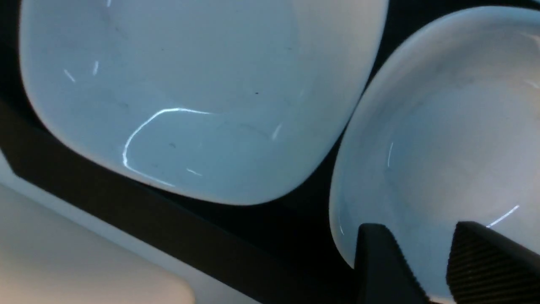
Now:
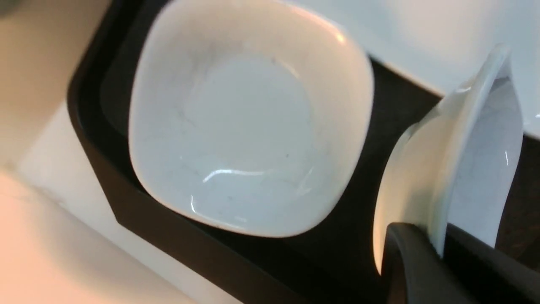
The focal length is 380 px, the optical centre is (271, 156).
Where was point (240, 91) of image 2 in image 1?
out of view
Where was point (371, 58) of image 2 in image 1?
out of view
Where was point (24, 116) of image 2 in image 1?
out of view
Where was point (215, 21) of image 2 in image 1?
out of view
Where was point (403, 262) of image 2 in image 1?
on the gripper
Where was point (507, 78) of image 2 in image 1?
out of view
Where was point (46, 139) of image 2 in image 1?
out of view
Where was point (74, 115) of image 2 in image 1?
out of view
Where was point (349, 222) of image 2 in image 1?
hidden
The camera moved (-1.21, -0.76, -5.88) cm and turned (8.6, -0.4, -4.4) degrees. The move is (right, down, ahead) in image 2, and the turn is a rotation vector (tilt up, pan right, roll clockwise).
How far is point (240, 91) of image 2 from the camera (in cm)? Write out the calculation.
Same point in image 1: out of view, so can't triangulate
Depth ≈ 22.6 cm
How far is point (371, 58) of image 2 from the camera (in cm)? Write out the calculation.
Same point in image 1: out of view, so can't triangulate
Depth ≈ 21.0 cm
